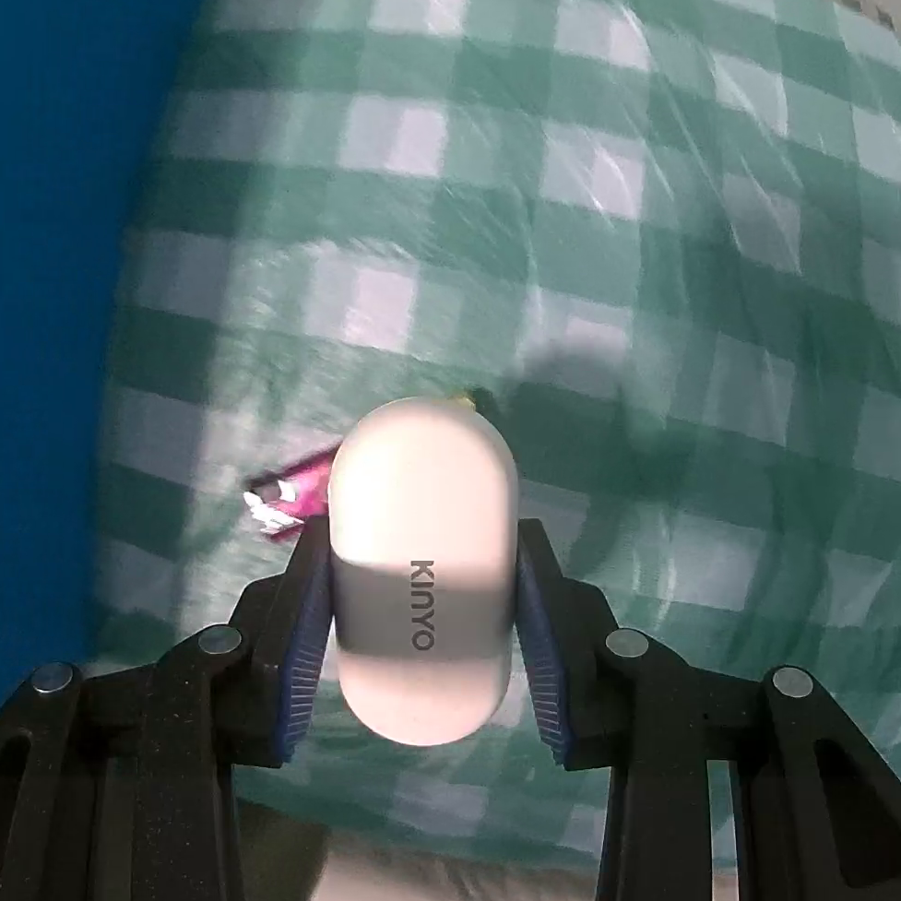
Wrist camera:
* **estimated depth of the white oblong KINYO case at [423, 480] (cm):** 9.9
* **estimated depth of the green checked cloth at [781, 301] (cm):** 18.3
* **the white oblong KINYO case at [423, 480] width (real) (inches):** 1.3
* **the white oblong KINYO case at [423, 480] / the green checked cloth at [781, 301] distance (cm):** 16.7
